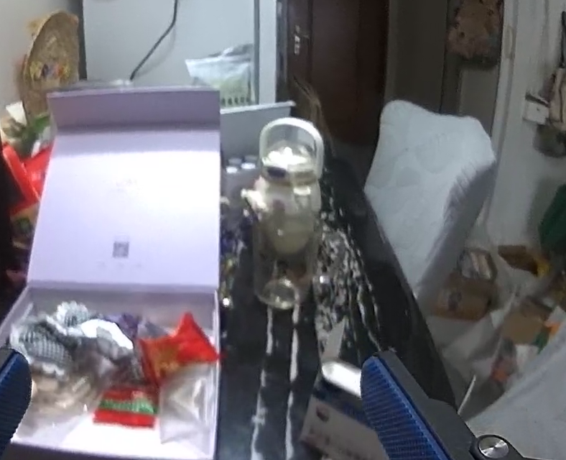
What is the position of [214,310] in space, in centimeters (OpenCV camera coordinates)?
(-7.3, 8.6, 46.8)

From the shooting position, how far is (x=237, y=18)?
101.2 centimetres

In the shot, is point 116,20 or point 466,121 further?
point 116,20

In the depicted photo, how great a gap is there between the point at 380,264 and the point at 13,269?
531 mm

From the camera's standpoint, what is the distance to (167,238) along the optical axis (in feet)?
1.593

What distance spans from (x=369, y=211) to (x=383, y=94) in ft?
10.874

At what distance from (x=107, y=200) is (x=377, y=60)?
12.138 feet

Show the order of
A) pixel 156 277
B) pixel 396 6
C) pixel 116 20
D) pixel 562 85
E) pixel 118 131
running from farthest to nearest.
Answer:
pixel 396 6, pixel 562 85, pixel 116 20, pixel 118 131, pixel 156 277

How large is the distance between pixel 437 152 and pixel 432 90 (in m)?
2.646

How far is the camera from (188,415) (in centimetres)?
35.4

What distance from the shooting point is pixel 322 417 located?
1.133 feet

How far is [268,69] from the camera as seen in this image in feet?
3.525

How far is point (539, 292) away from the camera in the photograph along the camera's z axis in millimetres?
1721

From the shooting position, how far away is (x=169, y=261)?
47.6 centimetres

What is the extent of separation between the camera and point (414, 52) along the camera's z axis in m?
3.289

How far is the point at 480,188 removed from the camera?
0.578 m

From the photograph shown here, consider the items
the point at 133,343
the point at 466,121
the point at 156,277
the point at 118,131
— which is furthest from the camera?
the point at 466,121

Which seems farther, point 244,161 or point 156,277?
point 244,161

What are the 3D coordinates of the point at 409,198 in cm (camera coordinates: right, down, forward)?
(23.7, -5.7, 80.3)

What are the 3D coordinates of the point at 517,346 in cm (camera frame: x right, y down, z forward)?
(80.6, 38.1, 130.9)

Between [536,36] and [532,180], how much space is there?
672 millimetres

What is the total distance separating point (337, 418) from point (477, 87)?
2.218m

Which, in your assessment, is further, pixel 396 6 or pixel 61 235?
pixel 396 6
